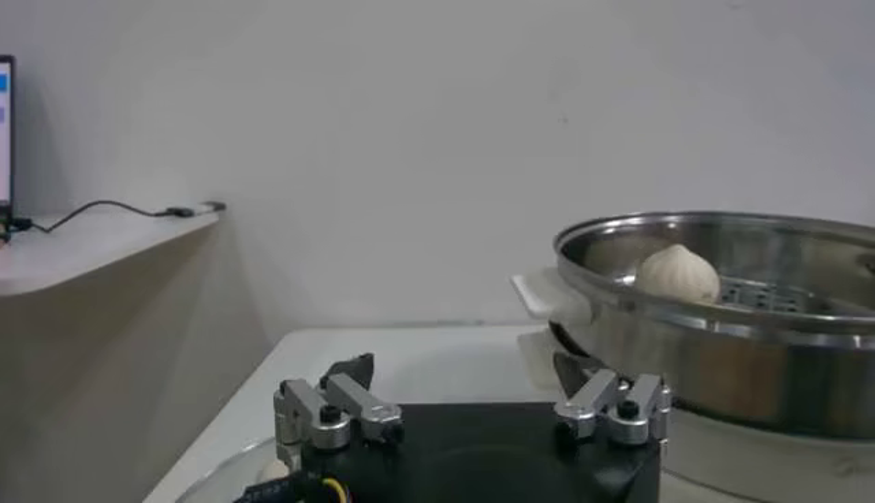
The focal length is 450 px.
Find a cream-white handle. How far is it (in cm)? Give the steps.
Position in the image: (554, 302)
Edges: (518, 295), (583, 295)
Size in pixels = 583 - 518 = 65 px
Real size ≈ 4.9 cm
Depth = focal length * real size / size in pixels = 450 * 4.9 / 65 = 33.9 cm
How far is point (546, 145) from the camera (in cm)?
66.5
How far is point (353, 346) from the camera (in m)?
0.694
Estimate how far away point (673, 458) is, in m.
0.292
